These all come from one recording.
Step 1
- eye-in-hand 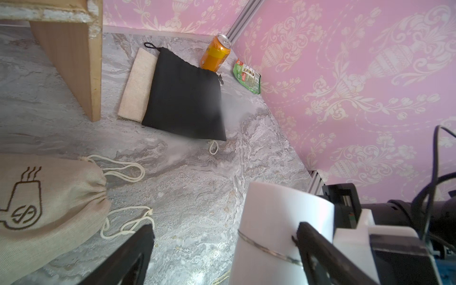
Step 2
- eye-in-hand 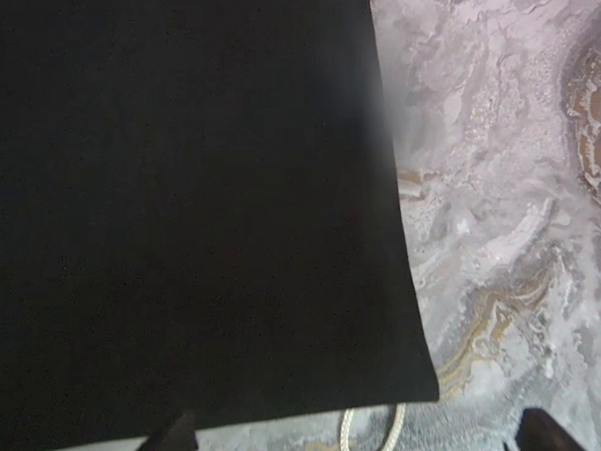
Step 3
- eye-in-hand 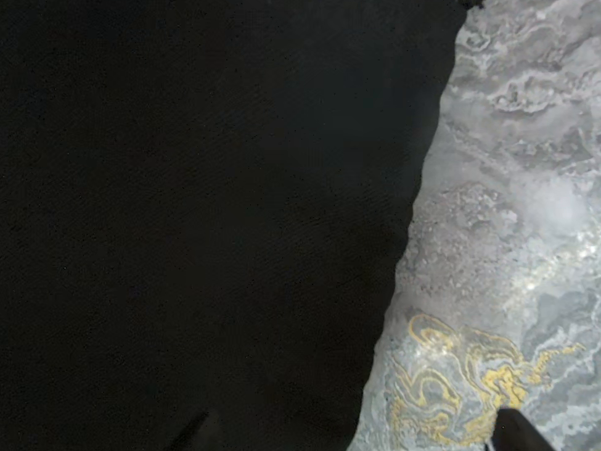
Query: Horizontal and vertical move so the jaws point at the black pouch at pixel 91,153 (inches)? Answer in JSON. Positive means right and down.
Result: {"right_in": -3.1, "down_in": -1.7}
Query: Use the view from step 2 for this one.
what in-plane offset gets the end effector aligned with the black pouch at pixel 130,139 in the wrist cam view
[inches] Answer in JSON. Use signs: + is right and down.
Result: {"right_in": -3.6, "down_in": -1.2}
